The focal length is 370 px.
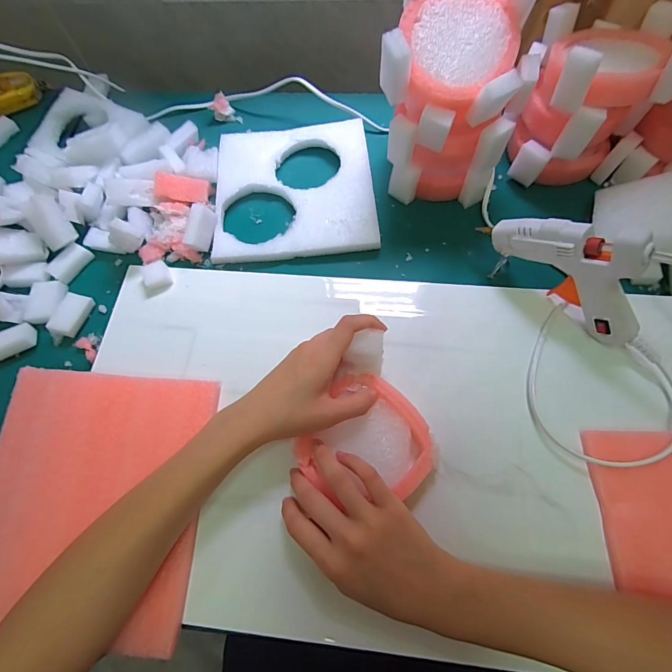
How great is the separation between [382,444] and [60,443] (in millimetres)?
265

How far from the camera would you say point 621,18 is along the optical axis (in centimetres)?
38.4

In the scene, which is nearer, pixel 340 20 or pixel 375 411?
pixel 375 411

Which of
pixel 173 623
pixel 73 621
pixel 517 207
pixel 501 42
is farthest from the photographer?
pixel 517 207

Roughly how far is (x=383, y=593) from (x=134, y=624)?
0.177 meters

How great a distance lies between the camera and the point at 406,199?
1.347 feet

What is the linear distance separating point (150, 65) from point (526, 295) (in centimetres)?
67.3

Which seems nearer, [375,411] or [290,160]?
[375,411]

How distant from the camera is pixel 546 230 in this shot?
11.76 inches

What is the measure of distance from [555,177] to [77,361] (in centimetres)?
53.7

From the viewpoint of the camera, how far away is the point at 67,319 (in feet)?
1.196

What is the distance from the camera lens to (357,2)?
1.648 feet

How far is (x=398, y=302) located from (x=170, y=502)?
0.819ft

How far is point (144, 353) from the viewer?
35.4cm

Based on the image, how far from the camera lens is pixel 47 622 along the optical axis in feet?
0.732

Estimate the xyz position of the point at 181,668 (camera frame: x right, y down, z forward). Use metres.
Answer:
(-0.355, 0.763, 0.849)

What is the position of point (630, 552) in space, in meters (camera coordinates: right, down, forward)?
(0.210, 0.155, 0.264)

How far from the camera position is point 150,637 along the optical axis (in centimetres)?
25.7

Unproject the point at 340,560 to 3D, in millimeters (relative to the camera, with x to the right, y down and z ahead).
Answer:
(3, 144, 238)

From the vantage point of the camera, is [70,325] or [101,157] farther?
[101,157]

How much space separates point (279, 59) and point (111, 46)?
0.884 feet

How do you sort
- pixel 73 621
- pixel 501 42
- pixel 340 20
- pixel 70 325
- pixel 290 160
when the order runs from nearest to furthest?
pixel 73 621 → pixel 501 42 → pixel 70 325 → pixel 290 160 → pixel 340 20

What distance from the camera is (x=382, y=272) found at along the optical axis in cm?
38.6
